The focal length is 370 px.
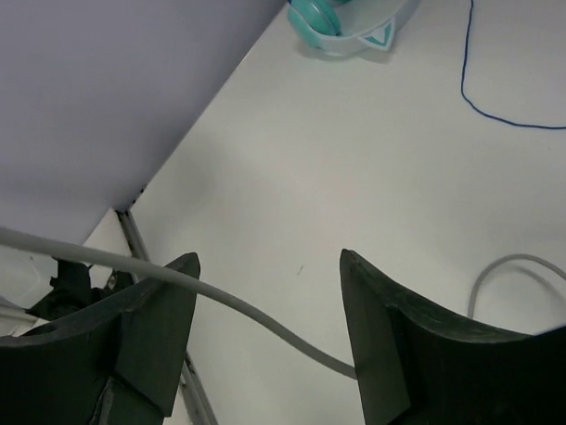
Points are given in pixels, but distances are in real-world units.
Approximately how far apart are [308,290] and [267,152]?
0.23 metres

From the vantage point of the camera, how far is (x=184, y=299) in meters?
0.12

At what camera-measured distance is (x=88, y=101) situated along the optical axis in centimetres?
67.2

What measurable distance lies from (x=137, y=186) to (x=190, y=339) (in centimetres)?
43.2

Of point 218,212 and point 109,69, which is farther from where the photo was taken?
point 109,69

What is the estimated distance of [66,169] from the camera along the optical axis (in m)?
0.71

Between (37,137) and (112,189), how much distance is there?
0.554ft

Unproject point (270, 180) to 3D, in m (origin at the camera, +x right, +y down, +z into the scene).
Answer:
(-0.017, -0.045, 0.514)

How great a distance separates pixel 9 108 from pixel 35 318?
0.42 metres

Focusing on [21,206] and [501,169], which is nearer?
[501,169]

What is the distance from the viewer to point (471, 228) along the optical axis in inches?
12.70

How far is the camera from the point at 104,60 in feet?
2.14

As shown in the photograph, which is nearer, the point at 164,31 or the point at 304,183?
the point at 304,183

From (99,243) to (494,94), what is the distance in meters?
0.74

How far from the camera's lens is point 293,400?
36.2 cm

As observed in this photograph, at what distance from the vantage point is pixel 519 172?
31.7 cm

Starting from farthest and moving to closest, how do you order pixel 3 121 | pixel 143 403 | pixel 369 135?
1. pixel 3 121
2. pixel 369 135
3. pixel 143 403

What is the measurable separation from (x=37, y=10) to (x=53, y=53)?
6.3 cm

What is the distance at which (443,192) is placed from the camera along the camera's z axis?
0.35 m

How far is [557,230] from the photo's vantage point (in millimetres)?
283

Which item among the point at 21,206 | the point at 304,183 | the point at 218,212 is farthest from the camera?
the point at 21,206

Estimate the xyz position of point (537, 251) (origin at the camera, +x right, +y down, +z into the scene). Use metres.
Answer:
(0.200, 0.030, 0.286)

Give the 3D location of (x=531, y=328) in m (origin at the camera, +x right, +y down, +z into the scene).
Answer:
(0.184, 0.086, 0.269)
